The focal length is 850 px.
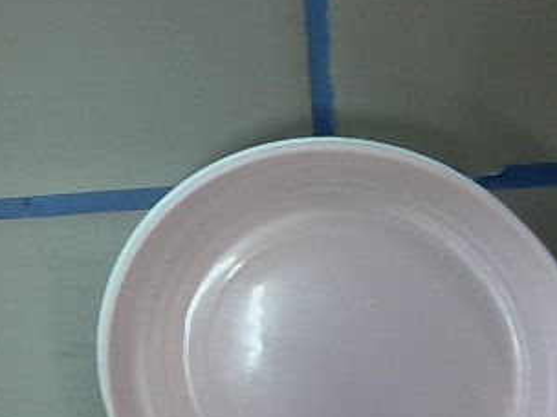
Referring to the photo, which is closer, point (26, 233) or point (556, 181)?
point (556, 181)

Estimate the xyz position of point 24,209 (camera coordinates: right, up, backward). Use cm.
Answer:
(-12.0, 0.0, -39.3)

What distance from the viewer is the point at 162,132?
0.379 metres

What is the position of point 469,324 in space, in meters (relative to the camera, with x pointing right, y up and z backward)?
(0.080, -0.049, -0.374)

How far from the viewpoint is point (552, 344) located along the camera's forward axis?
36.0 cm

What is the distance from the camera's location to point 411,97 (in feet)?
1.193

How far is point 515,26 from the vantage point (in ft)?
1.161

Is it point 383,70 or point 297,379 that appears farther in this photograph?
point 297,379

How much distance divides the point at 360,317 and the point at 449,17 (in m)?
0.132

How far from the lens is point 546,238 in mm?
370

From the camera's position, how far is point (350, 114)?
1.207ft

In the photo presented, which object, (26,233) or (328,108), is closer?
(328,108)

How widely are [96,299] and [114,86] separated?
10.2cm

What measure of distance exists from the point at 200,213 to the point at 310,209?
0.047 metres

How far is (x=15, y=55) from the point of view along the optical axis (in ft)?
1.241

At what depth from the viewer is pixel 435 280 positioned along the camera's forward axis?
370 millimetres

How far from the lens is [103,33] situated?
14.65 inches

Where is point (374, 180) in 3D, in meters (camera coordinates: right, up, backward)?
(0.038, 0.012, -0.352)

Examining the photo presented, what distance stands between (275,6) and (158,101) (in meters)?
0.066

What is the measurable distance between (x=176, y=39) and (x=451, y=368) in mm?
186

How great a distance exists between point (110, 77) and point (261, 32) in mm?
70
